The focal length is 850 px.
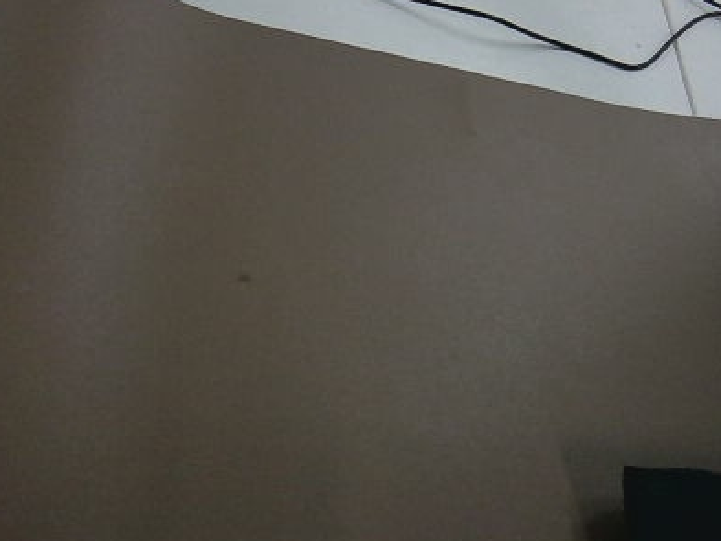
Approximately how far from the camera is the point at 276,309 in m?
0.270

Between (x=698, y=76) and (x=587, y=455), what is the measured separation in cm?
38.7

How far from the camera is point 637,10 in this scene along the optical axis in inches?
23.12

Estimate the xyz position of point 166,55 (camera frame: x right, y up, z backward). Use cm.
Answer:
(-7.0, 7.7, -31.1)

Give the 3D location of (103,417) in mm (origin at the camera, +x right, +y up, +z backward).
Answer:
(-70, -40, -239)

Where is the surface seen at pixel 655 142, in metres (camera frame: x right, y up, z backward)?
(0.126, 0.055, -0.357)

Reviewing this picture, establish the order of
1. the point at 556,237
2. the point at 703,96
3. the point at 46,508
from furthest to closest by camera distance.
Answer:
the point at 703,96 > the point at 556,237 > the point at 46,508

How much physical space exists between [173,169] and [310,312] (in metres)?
0.067

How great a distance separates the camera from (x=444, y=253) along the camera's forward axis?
298 mm

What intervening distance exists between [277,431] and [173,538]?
1.58 inches

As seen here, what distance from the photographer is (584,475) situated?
26.6cm

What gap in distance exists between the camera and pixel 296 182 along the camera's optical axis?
0.297m

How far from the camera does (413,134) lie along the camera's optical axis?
0.324 meters

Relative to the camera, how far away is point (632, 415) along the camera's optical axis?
28.2cm

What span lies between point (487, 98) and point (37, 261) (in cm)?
18.3

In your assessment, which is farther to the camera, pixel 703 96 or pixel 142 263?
pixel 703 96

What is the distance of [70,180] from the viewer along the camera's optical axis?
0.275 m

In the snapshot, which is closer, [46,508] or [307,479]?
[46,508]

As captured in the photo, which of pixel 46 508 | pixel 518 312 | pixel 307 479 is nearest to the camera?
pixel 46 508

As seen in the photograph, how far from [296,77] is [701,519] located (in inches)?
8.23

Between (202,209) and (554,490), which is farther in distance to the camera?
(202,209)

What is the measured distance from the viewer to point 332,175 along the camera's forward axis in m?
0.304

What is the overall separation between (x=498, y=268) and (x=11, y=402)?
160 millimetres
